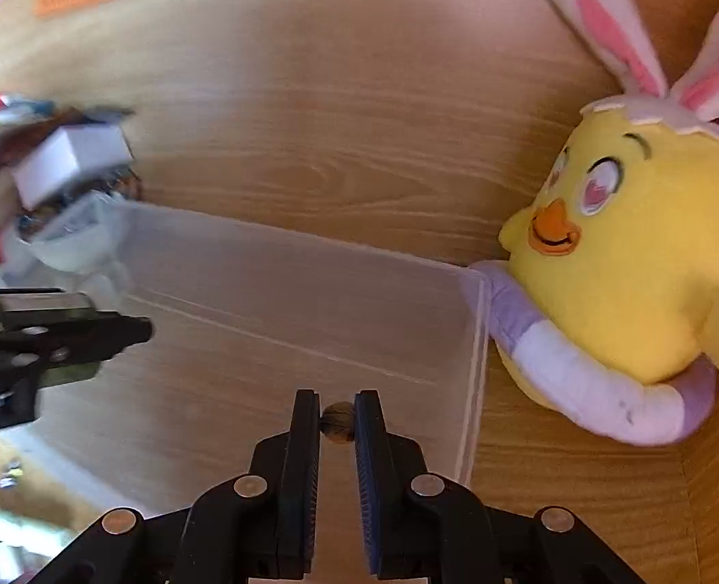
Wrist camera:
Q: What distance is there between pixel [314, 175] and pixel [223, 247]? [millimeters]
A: Looks like 100 mm.
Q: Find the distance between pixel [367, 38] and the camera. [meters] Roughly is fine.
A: Roughly 0.24 m.
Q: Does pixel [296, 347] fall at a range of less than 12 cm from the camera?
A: nope
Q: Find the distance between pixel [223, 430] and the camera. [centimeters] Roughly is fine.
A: It's roughly 21 cm from the lens.
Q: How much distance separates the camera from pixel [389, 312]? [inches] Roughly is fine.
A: I'd say 9 in.
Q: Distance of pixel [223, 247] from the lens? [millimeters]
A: Depth: 239 mm.
